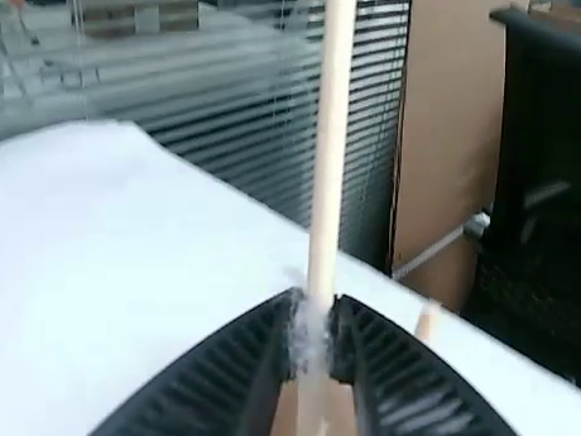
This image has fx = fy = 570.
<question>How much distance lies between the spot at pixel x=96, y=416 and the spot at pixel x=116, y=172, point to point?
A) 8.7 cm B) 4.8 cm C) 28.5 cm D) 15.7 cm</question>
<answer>C)</answer>
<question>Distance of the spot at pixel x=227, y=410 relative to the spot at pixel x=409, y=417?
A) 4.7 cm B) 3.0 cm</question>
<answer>B)</answer>
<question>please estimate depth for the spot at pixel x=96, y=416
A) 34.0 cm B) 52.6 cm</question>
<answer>A)</answer>
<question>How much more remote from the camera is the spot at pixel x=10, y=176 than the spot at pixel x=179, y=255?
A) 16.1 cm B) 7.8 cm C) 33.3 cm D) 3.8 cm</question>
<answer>B)</answer>
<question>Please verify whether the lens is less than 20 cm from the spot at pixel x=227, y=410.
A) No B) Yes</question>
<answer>B)</answer>
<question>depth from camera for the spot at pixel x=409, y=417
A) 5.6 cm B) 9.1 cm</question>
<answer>B)</answer>
